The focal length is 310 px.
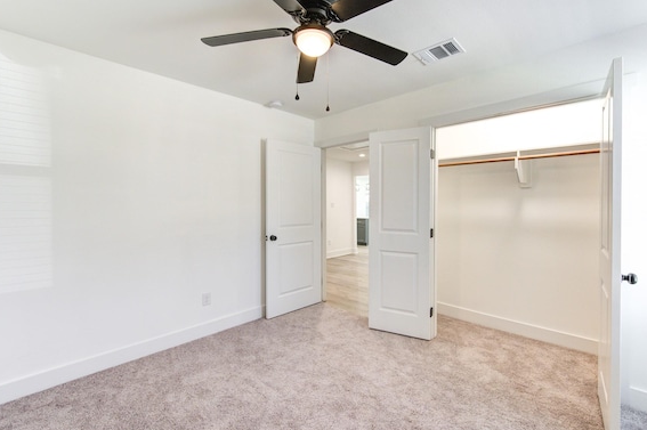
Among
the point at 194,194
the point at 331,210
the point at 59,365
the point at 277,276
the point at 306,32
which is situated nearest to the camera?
the point at 306,32

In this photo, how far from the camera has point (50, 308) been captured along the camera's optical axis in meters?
2.29

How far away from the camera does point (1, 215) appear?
6.93 ft

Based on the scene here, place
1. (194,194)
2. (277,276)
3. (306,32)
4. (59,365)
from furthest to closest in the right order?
(277,276) → (194,194) → (59,365) → (306,32)

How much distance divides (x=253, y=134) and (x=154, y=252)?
159 centimetres

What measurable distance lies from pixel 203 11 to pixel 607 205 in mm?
2551

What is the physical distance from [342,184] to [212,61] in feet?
17.9

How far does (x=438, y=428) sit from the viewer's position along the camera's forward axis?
1801 mm

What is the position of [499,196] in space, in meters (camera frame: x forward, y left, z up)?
(3.11, -1.79, 0.19)

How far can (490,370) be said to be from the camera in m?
2.39

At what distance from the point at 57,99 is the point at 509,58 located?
3.40 m

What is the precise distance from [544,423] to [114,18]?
3548 mm

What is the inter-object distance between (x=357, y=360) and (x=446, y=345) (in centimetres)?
86

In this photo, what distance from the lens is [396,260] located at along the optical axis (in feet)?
10.1

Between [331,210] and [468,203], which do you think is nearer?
[468,203]

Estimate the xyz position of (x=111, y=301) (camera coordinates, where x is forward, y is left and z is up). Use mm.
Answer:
(2563, 1698, -690)

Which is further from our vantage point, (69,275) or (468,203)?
(468,203)

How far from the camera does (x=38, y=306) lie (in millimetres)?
2248

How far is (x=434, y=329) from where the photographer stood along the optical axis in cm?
297

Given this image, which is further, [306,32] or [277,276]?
[277,276]

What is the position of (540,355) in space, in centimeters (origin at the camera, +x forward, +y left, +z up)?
(260, -182, -117)

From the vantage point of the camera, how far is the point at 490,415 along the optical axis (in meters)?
1.89

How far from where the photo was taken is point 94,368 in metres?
2.47
